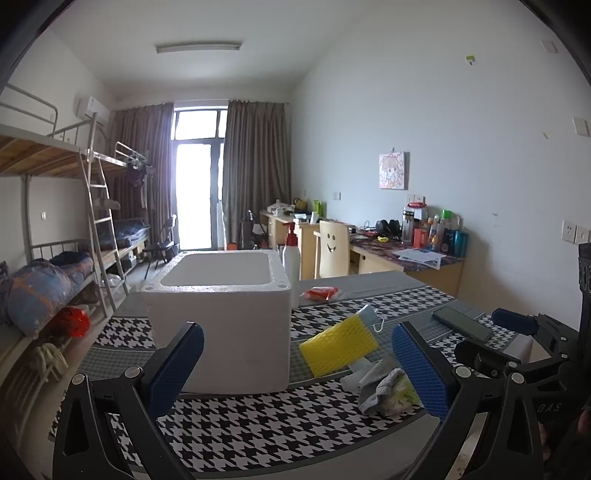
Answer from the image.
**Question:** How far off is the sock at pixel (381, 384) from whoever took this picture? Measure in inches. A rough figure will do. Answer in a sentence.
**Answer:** The sock at pixel (381, 384) has a depth from the camera of 9 in.

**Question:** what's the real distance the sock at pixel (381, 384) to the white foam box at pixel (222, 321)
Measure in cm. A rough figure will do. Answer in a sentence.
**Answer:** Measured in 3D, the distance from the sock at pixel (381, 384) to the white foam box at pixel (222, 321) is 19 cm.

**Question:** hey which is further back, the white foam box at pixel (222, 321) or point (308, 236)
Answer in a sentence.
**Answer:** Of the white foam box at pixel (222, 321) and point (308, 236), the one farther from the camera is point (308, 236).

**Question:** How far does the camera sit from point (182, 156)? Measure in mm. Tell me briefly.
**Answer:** Point (182, 156) lies at roughly 3266 mm from the camera.

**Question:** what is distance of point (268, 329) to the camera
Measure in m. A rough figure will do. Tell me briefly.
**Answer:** Point (268, 329) is at a depth of 0.24 m.

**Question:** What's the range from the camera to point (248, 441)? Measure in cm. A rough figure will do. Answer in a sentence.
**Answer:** From the viewpoint of this photo, point (248, 441) is 19 cm away.

